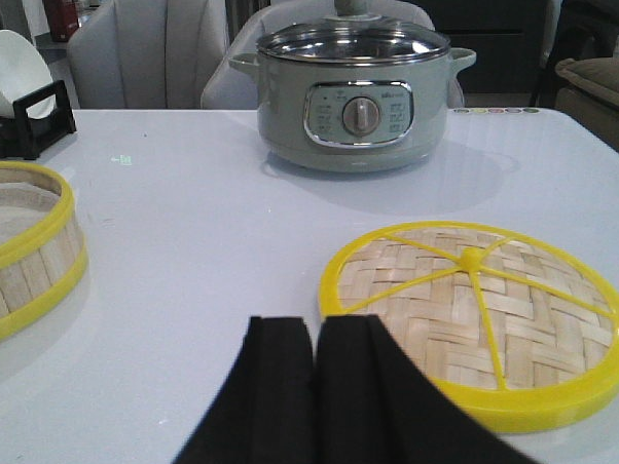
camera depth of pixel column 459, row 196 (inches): 22.1
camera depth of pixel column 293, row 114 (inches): 22.4
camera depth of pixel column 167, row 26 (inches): 59.1
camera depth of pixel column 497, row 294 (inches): 13.7
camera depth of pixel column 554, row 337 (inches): 12.7
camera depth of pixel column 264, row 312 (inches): 15.4
